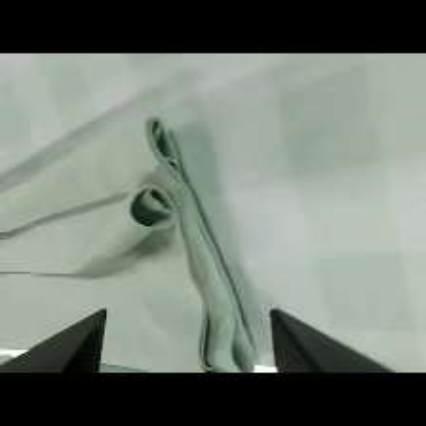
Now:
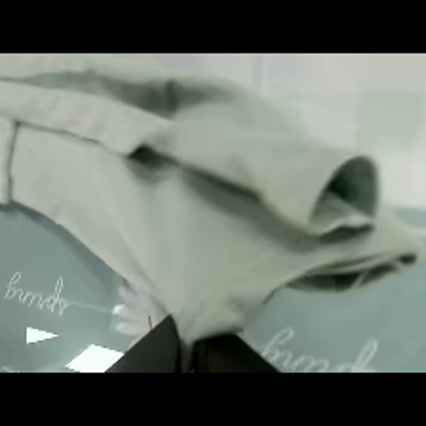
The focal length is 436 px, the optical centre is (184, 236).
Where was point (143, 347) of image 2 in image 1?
on the gripper
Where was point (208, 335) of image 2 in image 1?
on the gripper
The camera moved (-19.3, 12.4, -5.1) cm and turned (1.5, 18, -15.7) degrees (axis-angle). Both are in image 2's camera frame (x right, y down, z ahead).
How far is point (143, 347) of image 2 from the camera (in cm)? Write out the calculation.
In image 1: it moves with the camera, so can't triangulate
Estimated depth ≈ 15.0 cm
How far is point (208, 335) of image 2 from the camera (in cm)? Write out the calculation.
In image 1: it moves with the camera, so can't triangulate
Estimated depth ≈ 16.4 cm
